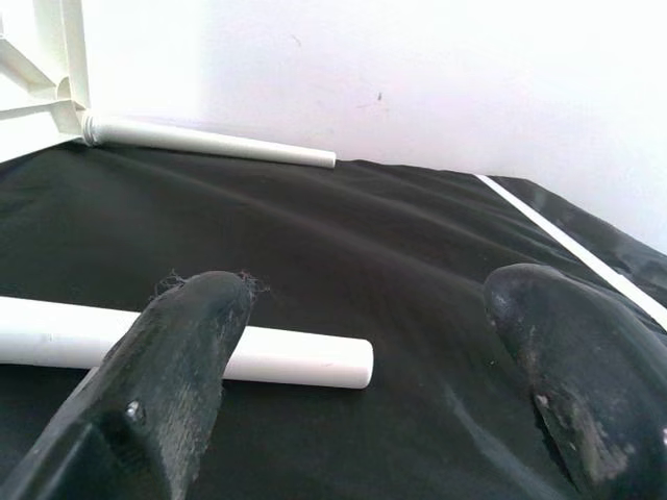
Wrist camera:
How far apart, point to point, are the point at <510, 313> and the point at <155, 472>?
[A] 6.9 centimetres
[B] 10.6 centimetres
[C] 4.5 centimetres

[A] 6.9 centimetres

Given the point at <69, 154> and the point at <155, 472>, return the one farther from the camera.
[A] the point at <69, 154>
[B] the point at <155, 472>

[A] the point at <69, 154>

Find the depth of the point at <510, 313>.
[A] 18.1 centimetres
[B] 38.7 centimetres
[C] 8.5 centimetres

[C] 8.5 centimetres

Check which of the point at <625, 370> and the point at <311, 307> is farther from the camera.
[A] the point at <625, 370>
[B] the point at <311, 307>

[B] the point at <311, 307>

How far from the camera would you say the point at <80, 95> is?
[A] 27.3 centimetres
[B] 125.1 centimetres
[C] 58.5 centimetres

[C] 58.5 centimetres

How far off is the point at <536, 348> from whoever took this picture?
[A] 1.0 centimetres
[B] 1.9 centimetres
[C] 3.8 centimetres
[D] 7.6 centimetres

[D] 7.6 centimetres

What's the 3D distance the point at <80, 95> to the point at <536, 348>?
[A] 67.9 centimetres
[B] 37.1 centimetres

[A] 67.9 centimetres

In the actual world, the point at <625, 370> is how far from the point at <69, 154>?
[A] 134.6 centimetres
[B] 62.6 centimetres

[B] 62.6 centimetres

